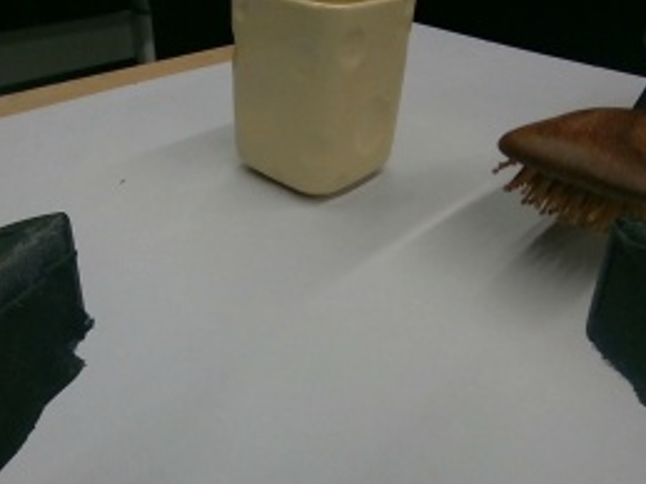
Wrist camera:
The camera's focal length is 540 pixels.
Measured from the camera, the cup at pixel (320, 76) is 10.9 inches away.
From where the picture was taken, pixel (627, 298) is about 3.3 inches away.
The Euclidean distance from pixel (375, 295) to the cup at pixel (320, 76) measures 4.5 inches.
Of the pair the hairbrush at pixel (622, 163) and pixel (579, 98), the one farther out is pixel (579, 98).
The camera is separated from pixel (205, 66) by 22.4 inches.
